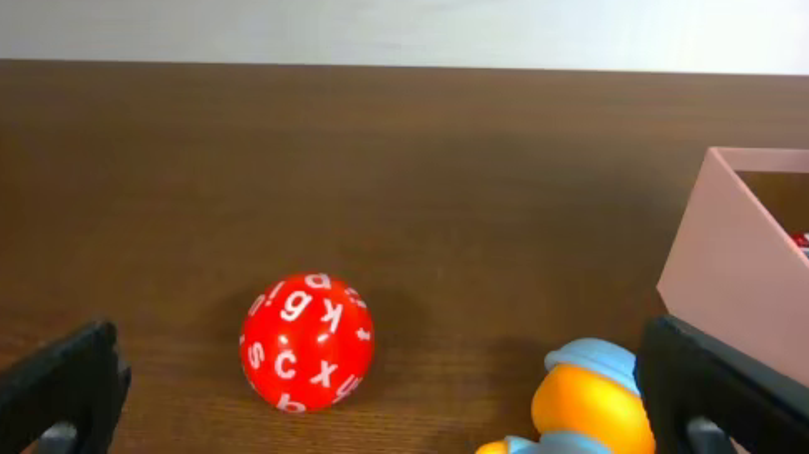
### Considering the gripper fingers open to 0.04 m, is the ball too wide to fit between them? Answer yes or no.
yes

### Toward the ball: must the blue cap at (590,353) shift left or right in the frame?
left

